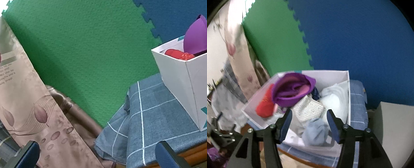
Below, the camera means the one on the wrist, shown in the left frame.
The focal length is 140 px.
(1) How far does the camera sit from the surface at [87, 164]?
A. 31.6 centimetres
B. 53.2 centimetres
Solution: B
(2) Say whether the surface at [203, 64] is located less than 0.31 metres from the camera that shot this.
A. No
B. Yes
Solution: B
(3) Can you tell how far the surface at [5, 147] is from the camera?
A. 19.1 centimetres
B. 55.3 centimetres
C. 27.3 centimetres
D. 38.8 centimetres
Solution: B
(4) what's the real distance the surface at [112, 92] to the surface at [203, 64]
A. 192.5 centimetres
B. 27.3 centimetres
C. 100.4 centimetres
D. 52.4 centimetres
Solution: D
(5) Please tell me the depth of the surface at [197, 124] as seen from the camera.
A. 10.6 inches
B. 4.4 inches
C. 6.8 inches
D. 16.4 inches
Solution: C
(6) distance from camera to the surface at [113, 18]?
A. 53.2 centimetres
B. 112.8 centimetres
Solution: A
